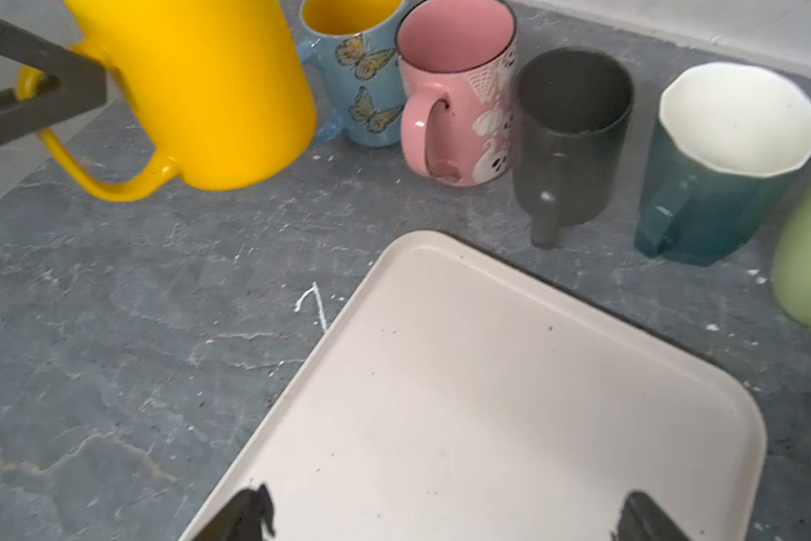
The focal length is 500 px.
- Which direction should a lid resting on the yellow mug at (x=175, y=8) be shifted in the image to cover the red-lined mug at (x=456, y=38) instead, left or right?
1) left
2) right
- 2) right
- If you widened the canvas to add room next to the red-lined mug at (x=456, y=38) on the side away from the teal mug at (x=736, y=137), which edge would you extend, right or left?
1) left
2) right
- 1) left
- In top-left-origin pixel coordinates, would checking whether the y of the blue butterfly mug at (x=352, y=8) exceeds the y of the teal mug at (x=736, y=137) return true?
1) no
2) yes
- 1) no
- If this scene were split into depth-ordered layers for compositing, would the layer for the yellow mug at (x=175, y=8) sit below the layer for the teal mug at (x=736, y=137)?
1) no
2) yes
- 1) no
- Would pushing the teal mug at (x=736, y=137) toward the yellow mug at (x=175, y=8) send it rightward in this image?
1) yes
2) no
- 2) no
